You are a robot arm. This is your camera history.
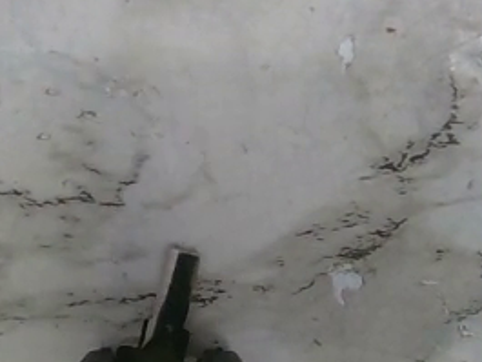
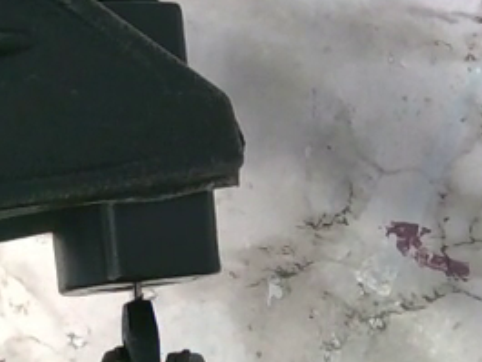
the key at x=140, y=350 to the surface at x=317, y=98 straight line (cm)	11.2
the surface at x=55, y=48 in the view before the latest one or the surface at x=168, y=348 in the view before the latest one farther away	surface at x=168, y=348 in the view before the latest one
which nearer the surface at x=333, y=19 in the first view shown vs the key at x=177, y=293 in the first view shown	surface at x=333, y=19 in the first view shown
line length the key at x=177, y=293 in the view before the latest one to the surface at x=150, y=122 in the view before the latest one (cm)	3.5
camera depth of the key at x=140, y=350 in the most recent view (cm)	12.8
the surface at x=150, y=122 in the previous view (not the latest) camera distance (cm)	12.1
